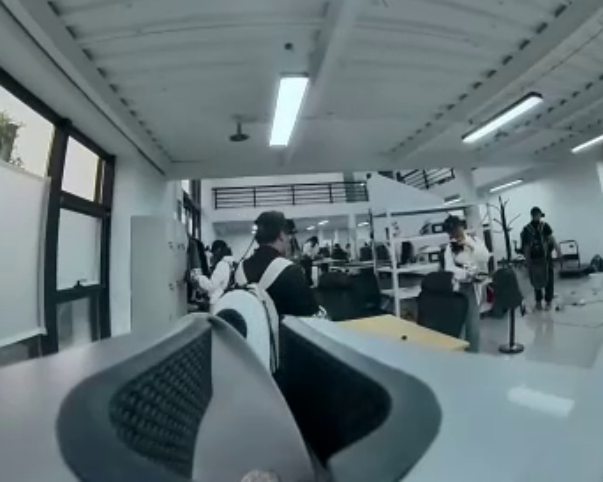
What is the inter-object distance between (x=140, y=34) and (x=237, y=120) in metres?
1.541

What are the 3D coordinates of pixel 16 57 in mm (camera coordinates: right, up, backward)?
(-1715, 1073, -792)

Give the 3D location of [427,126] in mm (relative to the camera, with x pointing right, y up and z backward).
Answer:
(1818, 1516, -3459)

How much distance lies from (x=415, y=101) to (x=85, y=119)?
3.426 m

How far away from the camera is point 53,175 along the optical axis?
1.521 meters

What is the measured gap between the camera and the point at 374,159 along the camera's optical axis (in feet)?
13.863

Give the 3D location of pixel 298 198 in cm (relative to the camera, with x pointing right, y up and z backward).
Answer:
(-3.7, 75.9, -481.7)

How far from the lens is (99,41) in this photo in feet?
3.879

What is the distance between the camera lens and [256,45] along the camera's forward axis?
5.311 ft

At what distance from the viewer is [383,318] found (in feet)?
7.823

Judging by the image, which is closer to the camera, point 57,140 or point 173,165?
point 57,140

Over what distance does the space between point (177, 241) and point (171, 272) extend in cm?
40.9

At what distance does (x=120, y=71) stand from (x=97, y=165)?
1.287 m

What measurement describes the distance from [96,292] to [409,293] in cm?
404.0

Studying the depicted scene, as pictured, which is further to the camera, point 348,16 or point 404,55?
point 404,55

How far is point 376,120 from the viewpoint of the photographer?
314.5 cm

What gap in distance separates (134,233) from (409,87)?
3294mm

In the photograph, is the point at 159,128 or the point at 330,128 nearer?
the point at 159,128

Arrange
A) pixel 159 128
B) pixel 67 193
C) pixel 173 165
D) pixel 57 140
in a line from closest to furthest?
1. pixel 57 140
2. pixel 67 193
3. pixel 159 128
4. pixel 173 165

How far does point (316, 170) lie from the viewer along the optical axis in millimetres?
4080

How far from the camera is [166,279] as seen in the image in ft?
8.421

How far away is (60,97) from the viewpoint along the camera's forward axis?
1.309 meters

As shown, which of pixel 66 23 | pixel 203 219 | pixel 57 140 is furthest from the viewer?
pixel 203 219
